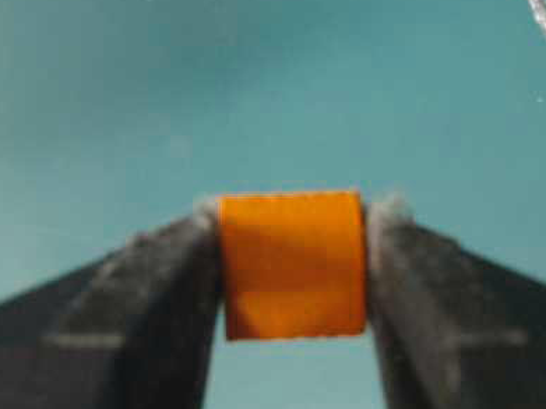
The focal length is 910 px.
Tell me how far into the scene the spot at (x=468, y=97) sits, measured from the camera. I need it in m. 0.314
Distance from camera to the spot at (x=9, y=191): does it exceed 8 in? yes
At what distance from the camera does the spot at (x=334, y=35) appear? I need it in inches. 12.4
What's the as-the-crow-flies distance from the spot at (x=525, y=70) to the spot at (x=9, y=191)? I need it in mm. 182
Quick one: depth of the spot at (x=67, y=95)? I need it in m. 0.309
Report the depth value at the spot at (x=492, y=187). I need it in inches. 12.3
